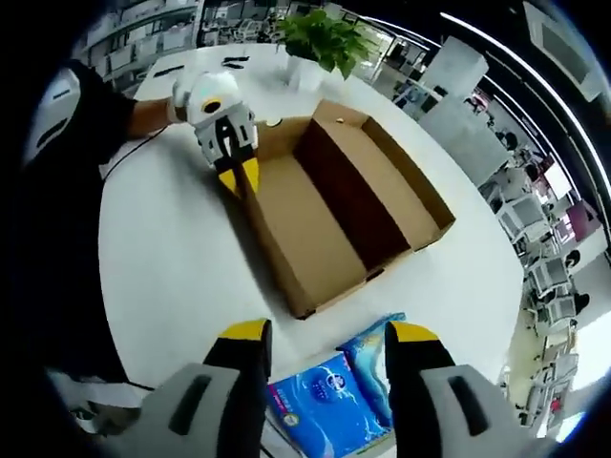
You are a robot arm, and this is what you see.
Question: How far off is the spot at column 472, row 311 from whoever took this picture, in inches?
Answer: It's about 13.5 inches away.

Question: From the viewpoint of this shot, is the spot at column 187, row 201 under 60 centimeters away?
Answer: Yes.

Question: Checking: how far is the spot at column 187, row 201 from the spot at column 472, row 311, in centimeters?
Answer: About 62.0 centimeters.

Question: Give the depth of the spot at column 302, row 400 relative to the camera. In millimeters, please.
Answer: 149 millimeters or so.

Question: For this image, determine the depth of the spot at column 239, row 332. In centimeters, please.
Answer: Somewhere near 8.5 centimeters.

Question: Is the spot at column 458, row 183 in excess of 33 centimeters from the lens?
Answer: Yes.

